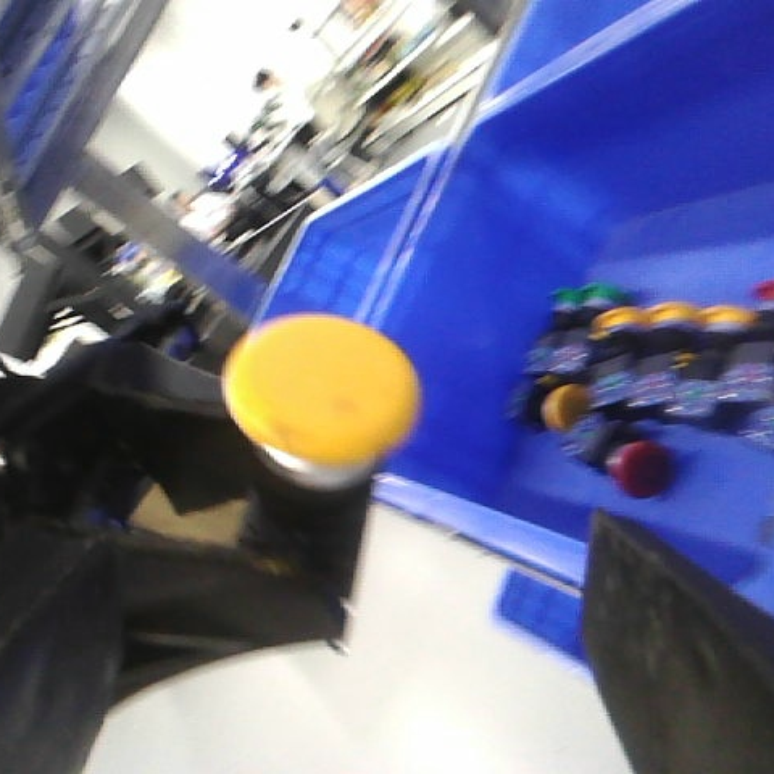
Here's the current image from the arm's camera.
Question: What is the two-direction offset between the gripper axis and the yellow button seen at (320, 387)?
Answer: Centering the claw on the yellow button seen at (320, 387) means moving it 5 mm to the left and 17 mm up.

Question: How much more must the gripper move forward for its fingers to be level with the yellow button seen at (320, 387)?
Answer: Counting only the direction the gripper points, the yellow button seen at (320, 387) is ahead of the jaw tips by 37 mm.

